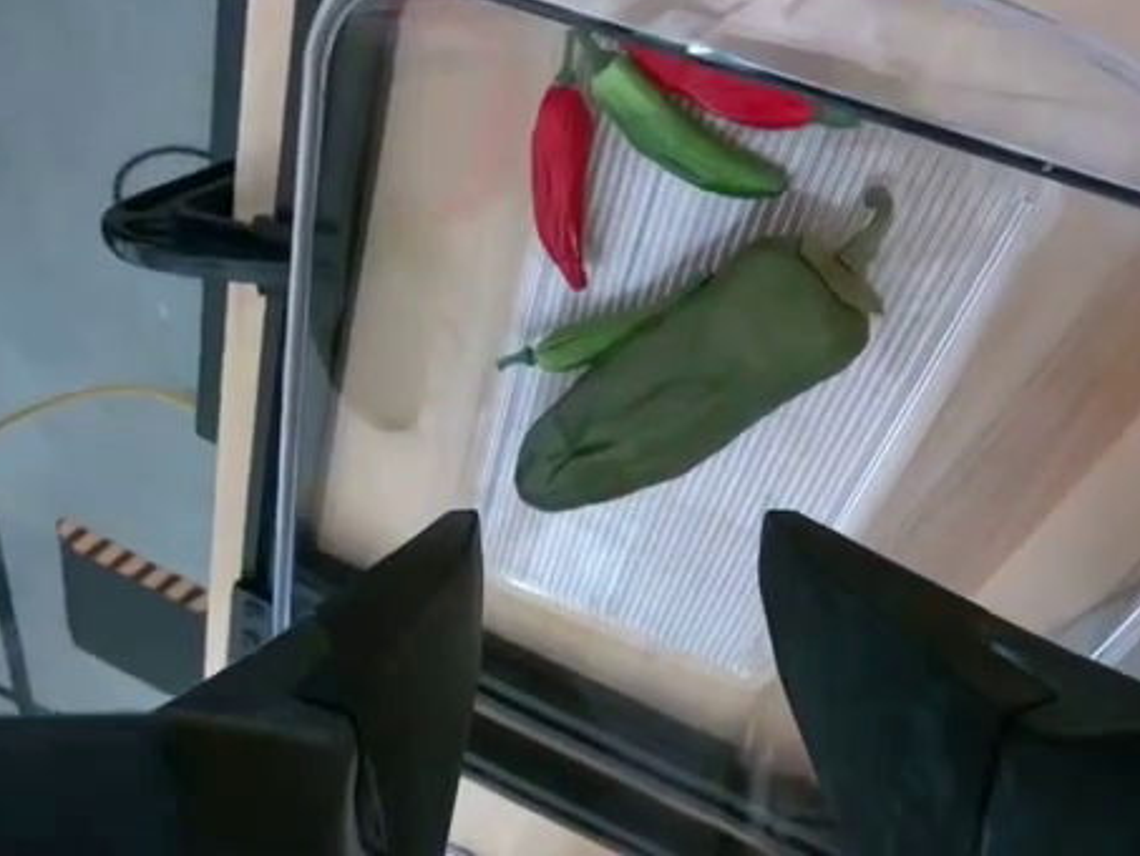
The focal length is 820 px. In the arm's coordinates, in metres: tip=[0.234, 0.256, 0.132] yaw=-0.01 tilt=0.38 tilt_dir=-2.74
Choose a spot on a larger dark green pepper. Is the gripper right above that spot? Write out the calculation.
Larger dark green pepper: at (758, 336)
Going straight down, the gripper lands at: (742, 289)
Error right in the picture ≈ 0.006 m
Error up in the picture ≈ -0.011 m
Picture right, in the arm's axes = (cos(yaw), sin(yaw)) = (cos(-0.01), sin(-0.01)) = (1.000, -0.010)
Picture up, in the arm's axes = (-sin(yaw), cos(yaw)) = (0.010, 1.000)
Move = error right · picture right + error up · picture up = 0.006 · (1.000, -0.010) + (-0.011) · (0.010, 1.000) = (0.006, -0.011) m
Target = tip + move = (0.234, 0.256) + (0.006, -0.011) = (0.240, 0.245) m
Distance to move = √(0.006² + (-0.011)²) = 0.013 m
Lined up (within 0.02 m)? 0.013 < 0.02, so yes
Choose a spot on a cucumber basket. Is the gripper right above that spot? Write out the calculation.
Cucumber basket: at (1083, 300)
Going straight down, the gripper lands at: (742, 289)
Error right in the picture ≈ 0.081 m
Error up in the picture ≈ -0.004 m
Picture right, in the arm's axes = (cos(yaw), sin(yaw)) = (cos(-0.01), sin(-0.01)) = (1.000, -0.010)
Picture up, in the arm's axes = (-sin(yaw), cos(yaw)) = (0.010, 1.000)
Move = error right · picture right + error up · picture up = 0.081 · (1.000, -0.010) + (-0.004) · (0.010, 1.000) = (0.081, -0.005) m
Target = tip + move = (0.234, 0.256) + (0.081, -0.005) = (0.315, 0.251) m
Distance to move = √(0.081² + (-0.005)²) = 0.081 m
Lined up (within 0.02 m)? 0.081 ≥ 0.02, so no
